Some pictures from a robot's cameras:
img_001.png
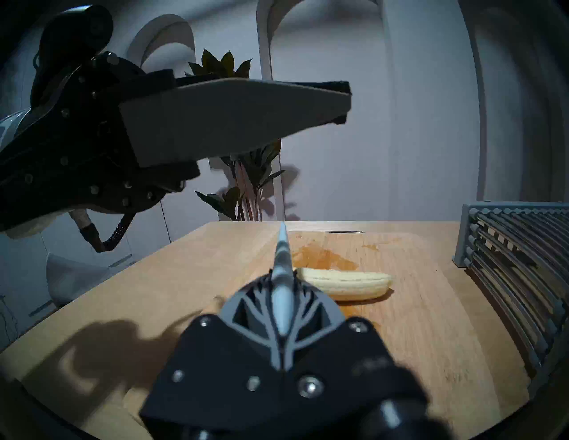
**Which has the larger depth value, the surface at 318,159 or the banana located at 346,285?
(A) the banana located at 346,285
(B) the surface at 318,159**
B

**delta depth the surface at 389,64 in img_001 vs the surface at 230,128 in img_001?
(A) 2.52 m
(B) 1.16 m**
B

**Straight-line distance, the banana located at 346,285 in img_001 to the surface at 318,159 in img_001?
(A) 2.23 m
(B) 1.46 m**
B

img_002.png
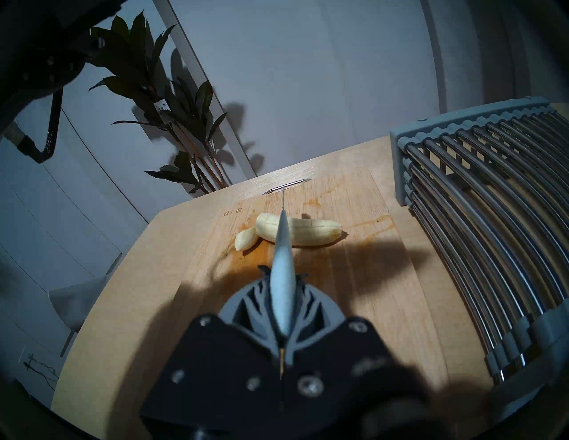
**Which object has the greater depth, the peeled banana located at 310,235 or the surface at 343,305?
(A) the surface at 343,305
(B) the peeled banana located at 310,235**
B

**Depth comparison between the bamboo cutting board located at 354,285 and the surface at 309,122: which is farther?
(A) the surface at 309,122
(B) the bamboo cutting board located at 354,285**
A

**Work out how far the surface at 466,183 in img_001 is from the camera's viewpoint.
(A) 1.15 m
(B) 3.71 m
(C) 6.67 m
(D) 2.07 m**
A

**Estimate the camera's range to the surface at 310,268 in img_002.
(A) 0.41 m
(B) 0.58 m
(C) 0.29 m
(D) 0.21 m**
D

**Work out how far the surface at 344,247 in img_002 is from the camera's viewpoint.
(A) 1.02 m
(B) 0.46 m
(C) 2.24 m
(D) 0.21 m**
D

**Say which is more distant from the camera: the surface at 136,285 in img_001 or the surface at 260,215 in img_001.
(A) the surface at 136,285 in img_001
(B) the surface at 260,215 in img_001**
B

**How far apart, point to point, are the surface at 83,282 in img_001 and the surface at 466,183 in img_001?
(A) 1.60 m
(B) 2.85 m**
B

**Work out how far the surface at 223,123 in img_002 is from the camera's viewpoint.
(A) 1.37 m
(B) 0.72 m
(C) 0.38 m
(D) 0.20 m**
A

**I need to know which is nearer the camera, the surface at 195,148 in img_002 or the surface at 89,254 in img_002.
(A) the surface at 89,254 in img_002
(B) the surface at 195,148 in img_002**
B

